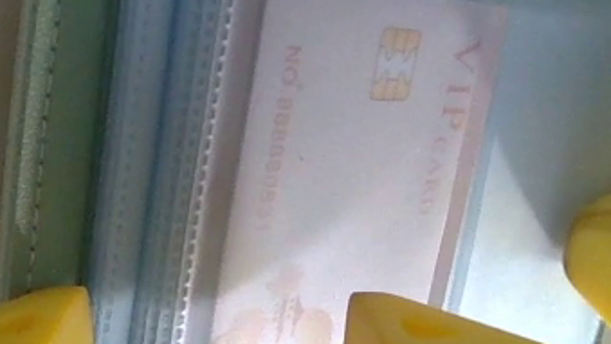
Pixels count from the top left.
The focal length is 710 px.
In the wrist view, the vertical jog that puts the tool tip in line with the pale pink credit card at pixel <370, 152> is 0.01 m up.
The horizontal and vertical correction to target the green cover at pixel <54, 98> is 0.02 m left and 0.03 m up.
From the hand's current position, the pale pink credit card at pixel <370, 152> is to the right.
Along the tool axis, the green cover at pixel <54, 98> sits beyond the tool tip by 0.01 m.
